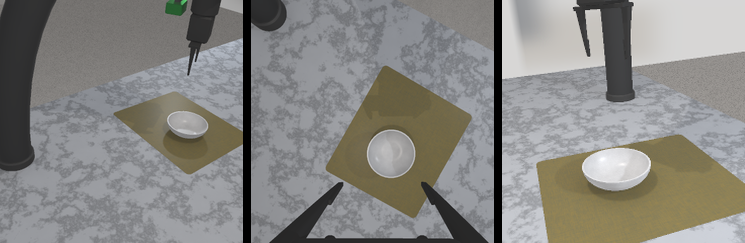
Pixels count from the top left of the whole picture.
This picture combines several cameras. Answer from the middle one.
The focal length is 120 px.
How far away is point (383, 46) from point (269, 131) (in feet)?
1.190

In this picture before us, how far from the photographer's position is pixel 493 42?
3.549 ft

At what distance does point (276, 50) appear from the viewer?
1.127 feet

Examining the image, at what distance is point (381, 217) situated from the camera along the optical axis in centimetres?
32.6

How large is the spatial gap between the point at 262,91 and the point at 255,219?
325mm

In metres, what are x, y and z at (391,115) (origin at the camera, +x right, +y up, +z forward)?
(0.052, 0.014, 0.321)

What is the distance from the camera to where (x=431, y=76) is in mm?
311

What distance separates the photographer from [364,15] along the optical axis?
32.4cm

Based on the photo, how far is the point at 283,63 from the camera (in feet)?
1.123

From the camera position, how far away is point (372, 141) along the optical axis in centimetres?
30.1

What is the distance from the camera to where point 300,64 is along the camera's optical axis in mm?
339

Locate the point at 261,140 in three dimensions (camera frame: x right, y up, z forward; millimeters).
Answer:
(-275, -48, 349)

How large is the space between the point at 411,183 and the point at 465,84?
0.974 feet
